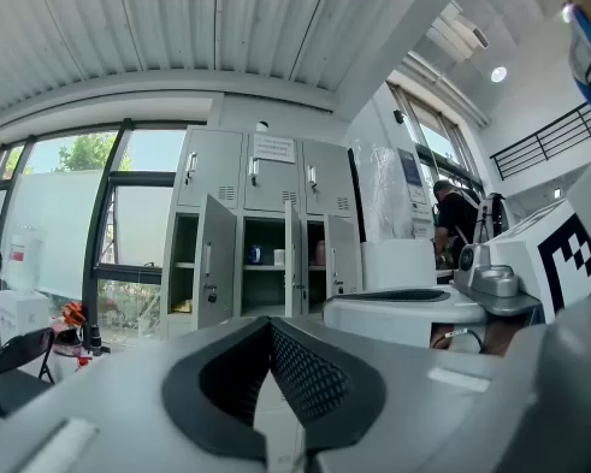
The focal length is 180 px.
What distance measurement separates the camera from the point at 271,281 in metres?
1.217

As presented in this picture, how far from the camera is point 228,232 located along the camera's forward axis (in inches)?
26.61

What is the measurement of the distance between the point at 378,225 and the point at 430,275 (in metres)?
0.447

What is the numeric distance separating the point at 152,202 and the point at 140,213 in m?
0.151

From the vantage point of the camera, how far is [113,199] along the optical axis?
118.9 cm

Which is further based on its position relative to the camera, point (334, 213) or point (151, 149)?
point (151, 149)

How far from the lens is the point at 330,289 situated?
0.720 m

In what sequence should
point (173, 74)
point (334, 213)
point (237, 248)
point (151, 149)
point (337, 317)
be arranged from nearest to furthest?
1. point (337, 317)
2. point (237, 248)
3. point (334, 213)
4. point (173, 74)
5. point (151, 149)

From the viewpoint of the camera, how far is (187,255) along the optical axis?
0.814 meters

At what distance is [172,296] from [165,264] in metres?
0.150

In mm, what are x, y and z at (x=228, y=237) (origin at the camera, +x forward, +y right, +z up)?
(675, -262, -5)

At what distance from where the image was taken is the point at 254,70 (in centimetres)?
136.4

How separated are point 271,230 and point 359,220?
523 mm

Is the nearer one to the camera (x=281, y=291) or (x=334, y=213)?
(x=334, y=213)

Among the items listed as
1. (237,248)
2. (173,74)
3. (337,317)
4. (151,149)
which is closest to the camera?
(337,317)

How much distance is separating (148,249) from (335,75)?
2.462 metres

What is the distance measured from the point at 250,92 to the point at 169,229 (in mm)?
1573

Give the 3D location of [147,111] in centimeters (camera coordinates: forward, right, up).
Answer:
(123.1, -144.5, 127.0)

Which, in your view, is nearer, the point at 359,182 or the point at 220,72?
the point at 359,182

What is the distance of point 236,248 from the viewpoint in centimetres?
74.5

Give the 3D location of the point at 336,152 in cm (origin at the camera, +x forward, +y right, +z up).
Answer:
(103.0, 25.3, 50.2)

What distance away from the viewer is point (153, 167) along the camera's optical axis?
4.552 feet

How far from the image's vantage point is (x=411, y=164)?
2.039 meters
